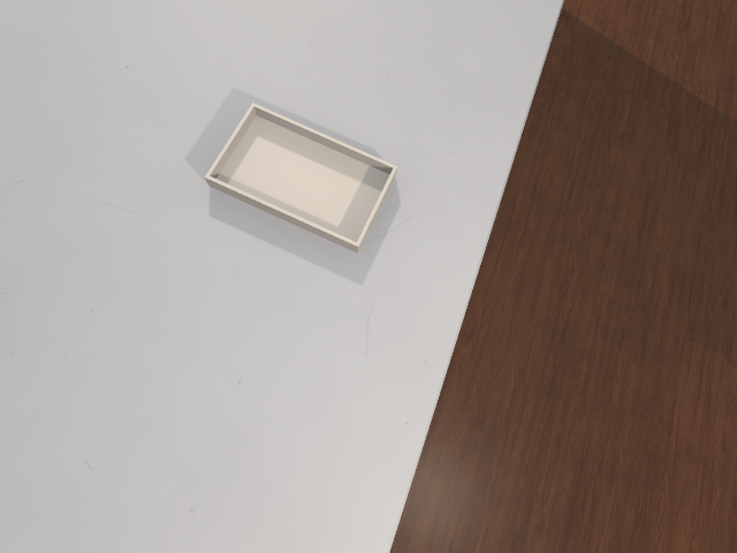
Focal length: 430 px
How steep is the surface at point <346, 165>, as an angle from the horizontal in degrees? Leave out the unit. 0
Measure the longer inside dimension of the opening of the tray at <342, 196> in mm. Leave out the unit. 120
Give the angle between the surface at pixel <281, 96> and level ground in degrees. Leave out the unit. 0
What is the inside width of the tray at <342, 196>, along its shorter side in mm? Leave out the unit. 68
